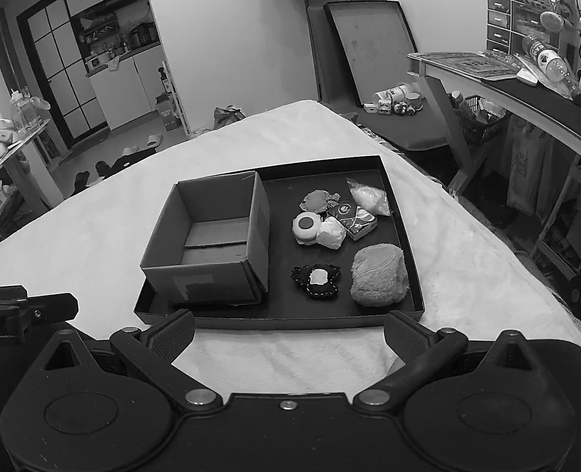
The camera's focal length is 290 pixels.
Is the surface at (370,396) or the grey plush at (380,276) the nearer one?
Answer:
surface at (370,396)
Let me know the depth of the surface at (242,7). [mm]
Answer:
1321
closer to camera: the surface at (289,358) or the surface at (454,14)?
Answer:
surface at (289,358)
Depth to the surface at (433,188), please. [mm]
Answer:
508
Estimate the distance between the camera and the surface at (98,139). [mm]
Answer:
2560
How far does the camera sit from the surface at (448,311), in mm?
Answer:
352
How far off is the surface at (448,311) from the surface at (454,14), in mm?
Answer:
961
